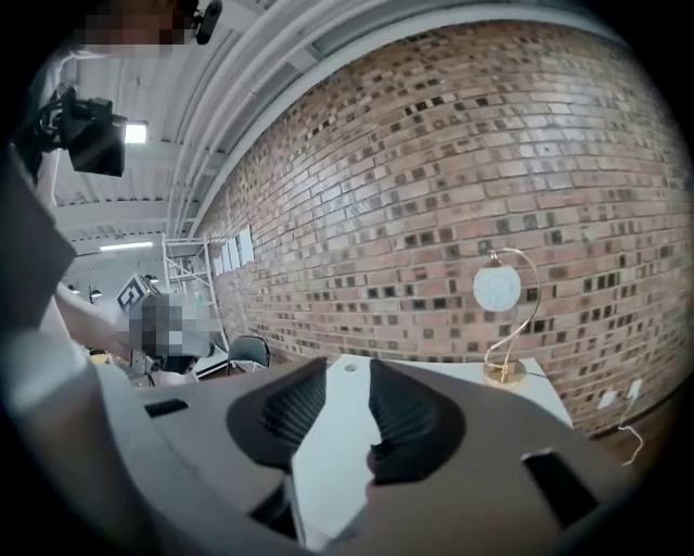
Tell me the distance from the viewpoint to point <264, 344>.
=> roughly 1.045 metres
Tell me the distance from the viewpoint to point <474, 333>.
=> roughly 0.493 metres
Tell me the distance from the viewpoint to point <322, 326>.
=> roughly 0.883 metres
